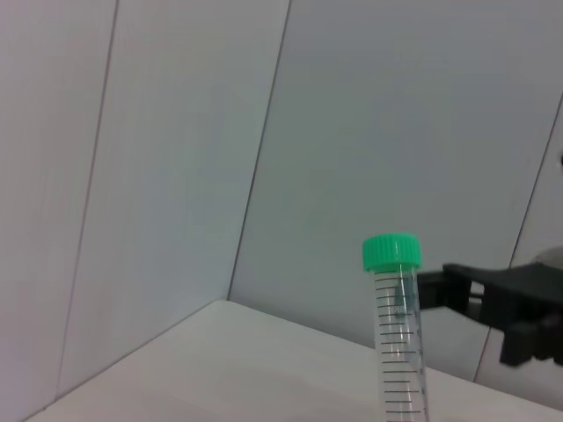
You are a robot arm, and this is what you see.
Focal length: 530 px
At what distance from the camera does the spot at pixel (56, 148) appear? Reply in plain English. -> The camera is 41 centimeters from the spot at pixel (56, 148).
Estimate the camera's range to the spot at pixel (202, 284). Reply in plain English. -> That's 76 centimeters.
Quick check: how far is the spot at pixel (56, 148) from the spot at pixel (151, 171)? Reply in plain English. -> Estimated: 14 centimeters.
